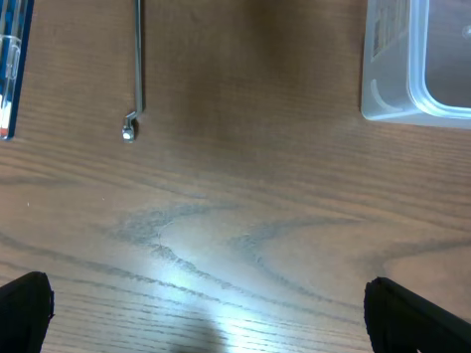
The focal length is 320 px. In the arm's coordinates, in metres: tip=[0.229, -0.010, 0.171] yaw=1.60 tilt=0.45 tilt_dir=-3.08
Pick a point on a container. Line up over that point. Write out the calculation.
Container: at (443, 45)
Where the gripper would land: (211, 218)
Error right in the image ≈ 0.193 m
Error up in the image ≈ 0.149 m
Image right, in the arm's axes = (cos(yaw), sin(yaw)) = (cos(1.60), sin(1.60)) = (-0.029, 1.000)
Image up, in the arm's axes = (-sin(yaw), cos(yaw)) = (-1.000, -0.029)
Move = error right · image right + error up · image up = 0.193 · (-0.029, 1.000) + 0.149 · (-1.000, -0.029) = (-0.155, 0.189) m
Goal = tip + move = (0.229, -0.010) + (-0.155, 0.189) = (0.074, 0.179) m
Length of the move = √((-0.155)² + 0.189²) = 0.244 m
Lined up already (within 0.02 m)? 0.244 ≥ 0.02, so no
